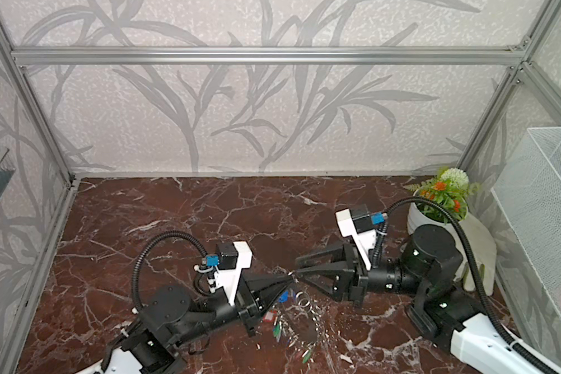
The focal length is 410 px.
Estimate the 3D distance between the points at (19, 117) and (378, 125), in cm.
95.4
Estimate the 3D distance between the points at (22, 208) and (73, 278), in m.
0.23
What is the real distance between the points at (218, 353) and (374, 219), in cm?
49.2
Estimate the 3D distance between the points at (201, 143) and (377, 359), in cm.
73.5
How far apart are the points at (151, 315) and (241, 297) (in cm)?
13.3
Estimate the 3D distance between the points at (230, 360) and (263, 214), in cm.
41.8
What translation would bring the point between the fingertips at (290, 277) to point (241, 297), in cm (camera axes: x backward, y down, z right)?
5.2, 2.1, -7.7
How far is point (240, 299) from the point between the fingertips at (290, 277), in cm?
9.7
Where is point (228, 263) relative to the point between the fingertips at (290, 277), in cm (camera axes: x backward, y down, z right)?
7.8, -3.2, -9.6
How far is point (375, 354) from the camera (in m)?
0.90
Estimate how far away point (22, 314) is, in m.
1.01
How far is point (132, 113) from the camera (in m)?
1.12
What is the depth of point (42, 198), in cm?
115.5
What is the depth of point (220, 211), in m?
1.16
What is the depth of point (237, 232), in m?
1.11
